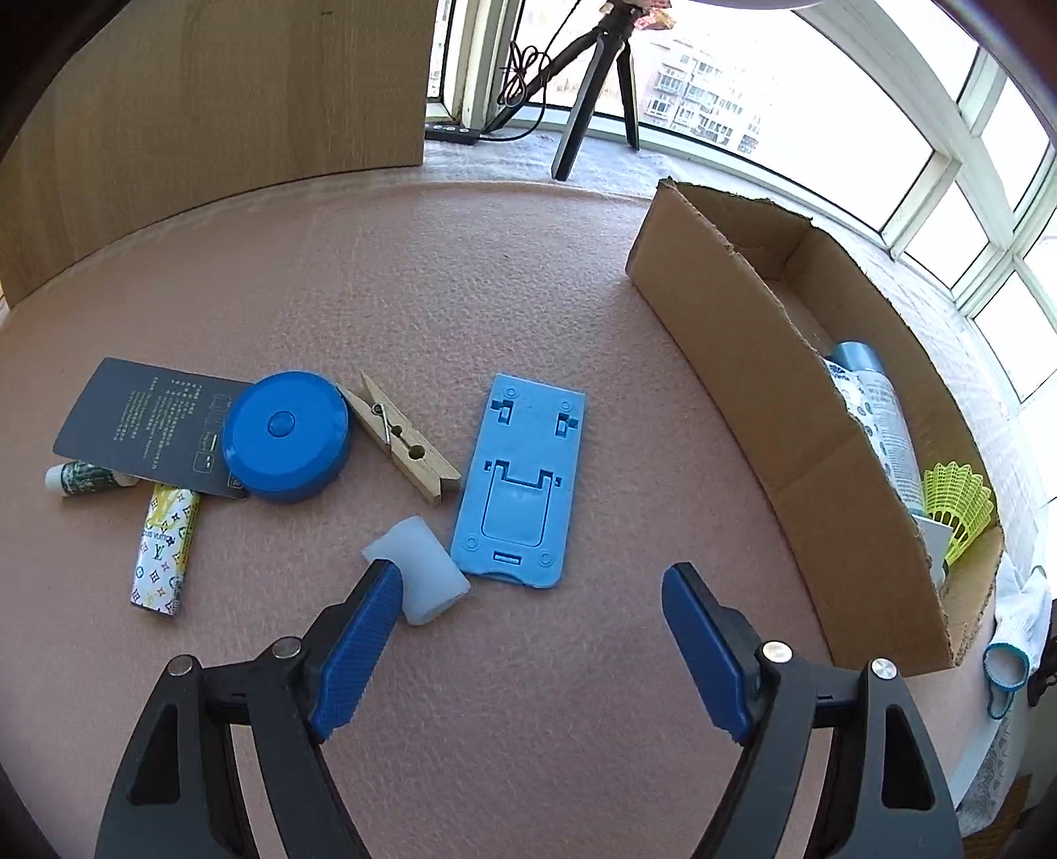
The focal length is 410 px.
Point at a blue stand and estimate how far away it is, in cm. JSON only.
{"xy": [521, 476], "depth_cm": 14.2}
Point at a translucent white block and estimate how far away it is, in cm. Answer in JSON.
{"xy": [423, 564], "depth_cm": 11.8}
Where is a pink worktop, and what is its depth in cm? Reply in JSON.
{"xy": [528, 263], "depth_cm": 21.0}
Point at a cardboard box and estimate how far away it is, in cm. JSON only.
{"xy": [739, 344], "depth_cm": 15.4}
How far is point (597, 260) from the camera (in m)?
0.224
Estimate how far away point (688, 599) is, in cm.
9.4
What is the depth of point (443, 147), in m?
0.292
